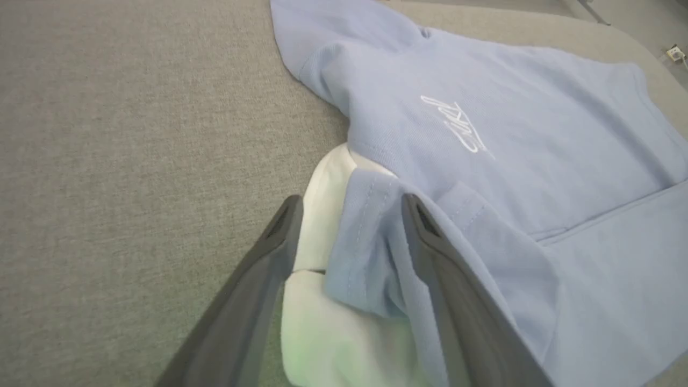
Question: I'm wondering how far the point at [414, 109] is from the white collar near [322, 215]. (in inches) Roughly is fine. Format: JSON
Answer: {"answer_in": 4}

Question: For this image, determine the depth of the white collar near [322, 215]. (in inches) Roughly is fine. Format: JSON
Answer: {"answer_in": 5}

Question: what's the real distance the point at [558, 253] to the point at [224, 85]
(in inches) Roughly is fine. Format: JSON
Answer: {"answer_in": 9}

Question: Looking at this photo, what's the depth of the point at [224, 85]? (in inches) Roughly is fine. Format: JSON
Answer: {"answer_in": 6}

